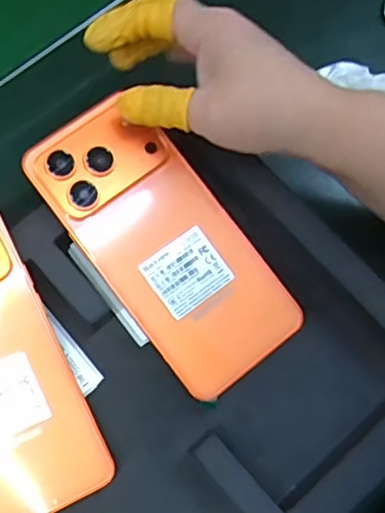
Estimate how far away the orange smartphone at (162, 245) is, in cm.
29.8
